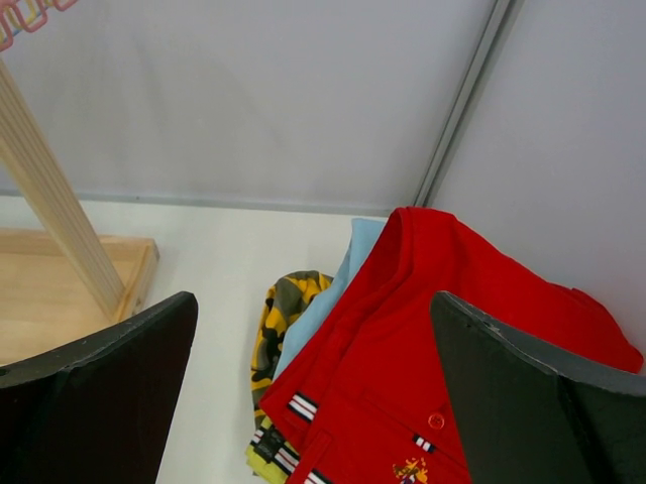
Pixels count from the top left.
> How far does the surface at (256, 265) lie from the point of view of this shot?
70.1 cm
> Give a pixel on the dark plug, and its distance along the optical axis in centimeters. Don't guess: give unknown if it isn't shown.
unknown
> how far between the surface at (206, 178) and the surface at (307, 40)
32.5 cm
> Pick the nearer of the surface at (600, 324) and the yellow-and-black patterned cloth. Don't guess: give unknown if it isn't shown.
the surface at (600, 324)
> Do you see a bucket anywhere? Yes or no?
no
